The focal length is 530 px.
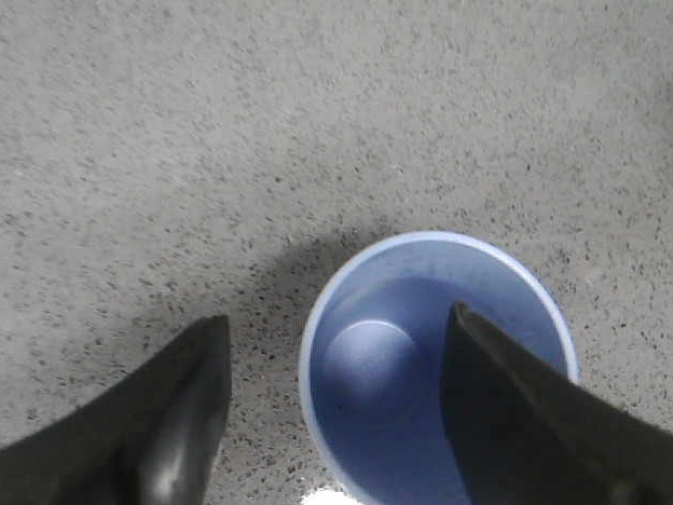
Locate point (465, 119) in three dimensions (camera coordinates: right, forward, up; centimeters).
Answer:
(7.0, 28.6, 7.3)

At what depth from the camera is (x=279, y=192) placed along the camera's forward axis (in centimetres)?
26.5

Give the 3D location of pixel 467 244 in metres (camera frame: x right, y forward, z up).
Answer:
(0.039, 0.157, 0.002)

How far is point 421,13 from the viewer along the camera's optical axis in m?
0.300

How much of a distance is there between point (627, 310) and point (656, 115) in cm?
11.7

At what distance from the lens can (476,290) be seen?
0.185 metres

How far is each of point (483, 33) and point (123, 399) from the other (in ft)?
0.952

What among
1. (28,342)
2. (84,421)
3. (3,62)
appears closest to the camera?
(84,421)

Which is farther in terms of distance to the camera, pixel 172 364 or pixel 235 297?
pixel 235 297

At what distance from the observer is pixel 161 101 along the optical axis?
0.269m

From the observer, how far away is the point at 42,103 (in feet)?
0.859

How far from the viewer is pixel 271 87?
0.912 feet

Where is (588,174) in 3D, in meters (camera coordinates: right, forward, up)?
(0.135, 0.285, 0.042)

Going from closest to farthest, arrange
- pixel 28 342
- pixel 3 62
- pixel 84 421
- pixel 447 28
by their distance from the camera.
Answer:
pixel 84 421
pixel 28 342
pixel 3 62
pixel 447 28

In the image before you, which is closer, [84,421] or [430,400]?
[84,421]

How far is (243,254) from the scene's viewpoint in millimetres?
255

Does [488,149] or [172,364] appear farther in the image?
[488,149]

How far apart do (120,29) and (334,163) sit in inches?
5.30

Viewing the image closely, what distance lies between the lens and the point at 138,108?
0.267m

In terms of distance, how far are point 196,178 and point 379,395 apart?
0.447 ft

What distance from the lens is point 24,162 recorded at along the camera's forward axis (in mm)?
254

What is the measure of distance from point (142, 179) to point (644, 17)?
307 millimetres

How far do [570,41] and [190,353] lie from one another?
301 millimetres
